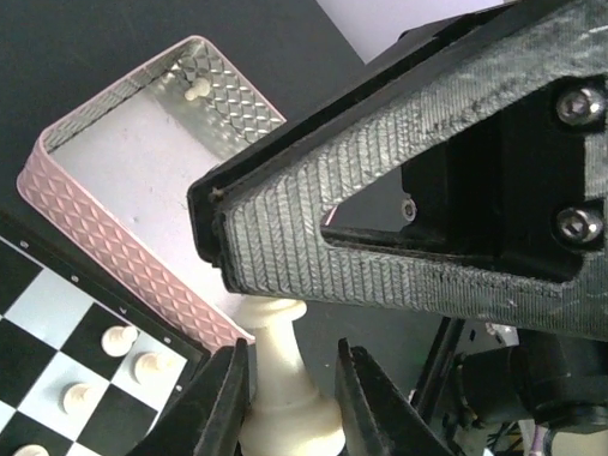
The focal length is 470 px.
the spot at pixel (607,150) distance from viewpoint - 8 cm
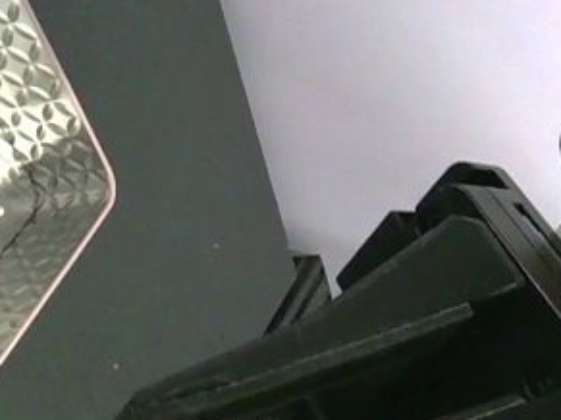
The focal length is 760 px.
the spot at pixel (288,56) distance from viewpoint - 64 cm
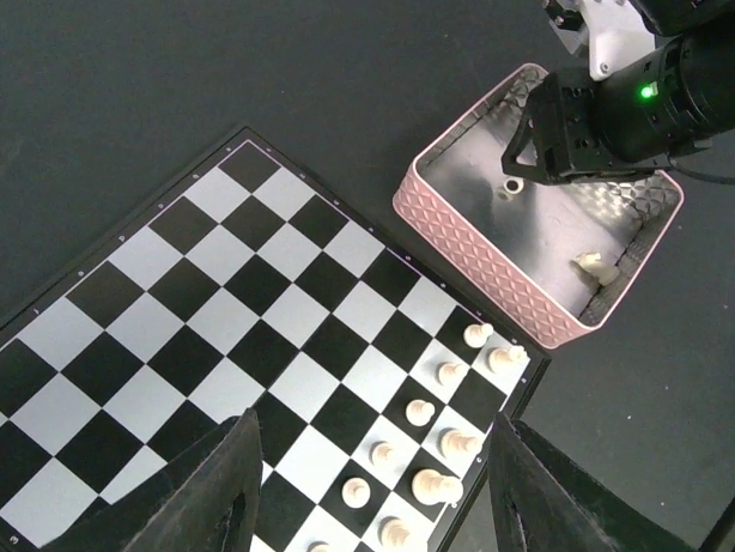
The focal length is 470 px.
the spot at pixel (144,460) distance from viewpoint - 25 cm
